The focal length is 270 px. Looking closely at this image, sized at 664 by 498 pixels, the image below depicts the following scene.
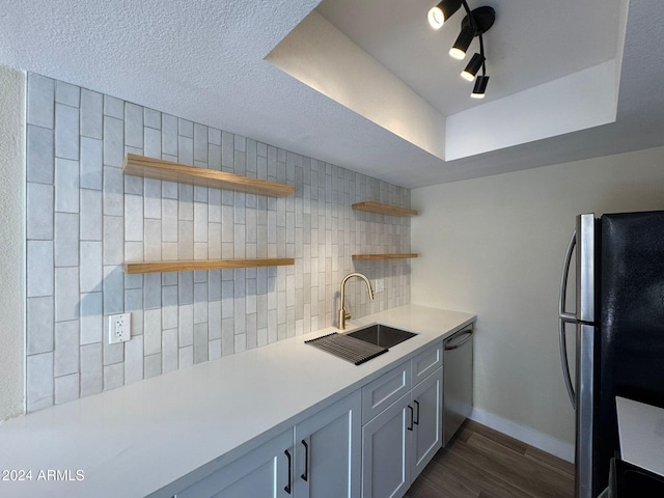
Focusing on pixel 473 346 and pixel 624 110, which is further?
pixel 473 346

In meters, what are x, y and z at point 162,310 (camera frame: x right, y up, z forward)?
(-0.76, -0.28, 1.21)

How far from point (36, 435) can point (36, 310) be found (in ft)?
1.30

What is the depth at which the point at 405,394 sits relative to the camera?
1.50 meters

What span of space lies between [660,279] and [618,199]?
100 centimetres

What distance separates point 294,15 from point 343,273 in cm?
156

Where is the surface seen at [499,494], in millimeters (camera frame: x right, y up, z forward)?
(994, -1456, 1599)

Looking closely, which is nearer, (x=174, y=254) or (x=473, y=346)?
(x=174, y=254)

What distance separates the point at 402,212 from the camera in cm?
228

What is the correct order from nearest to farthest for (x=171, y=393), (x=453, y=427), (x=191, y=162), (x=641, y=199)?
(x=171, y=393)
(x=191, y=162)
(x=641, y=199)
(x=453, y=427)

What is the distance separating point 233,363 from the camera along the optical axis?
1324mm

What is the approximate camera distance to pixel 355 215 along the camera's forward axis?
215cm

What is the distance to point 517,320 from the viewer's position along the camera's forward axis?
2.09m

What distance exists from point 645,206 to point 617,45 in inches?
44.3

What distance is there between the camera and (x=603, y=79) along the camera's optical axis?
129 cm

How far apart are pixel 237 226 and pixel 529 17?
1.56 m

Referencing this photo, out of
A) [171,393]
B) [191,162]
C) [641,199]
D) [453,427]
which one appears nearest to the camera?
[171,393]

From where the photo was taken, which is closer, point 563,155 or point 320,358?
point 320,358

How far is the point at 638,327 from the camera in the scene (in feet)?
3.48

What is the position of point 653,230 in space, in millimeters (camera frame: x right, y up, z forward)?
(1245, 70, 1044)

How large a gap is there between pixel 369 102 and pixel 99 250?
4.36ft

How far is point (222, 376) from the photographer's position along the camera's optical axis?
1.20 m

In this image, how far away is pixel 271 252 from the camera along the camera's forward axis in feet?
5.24
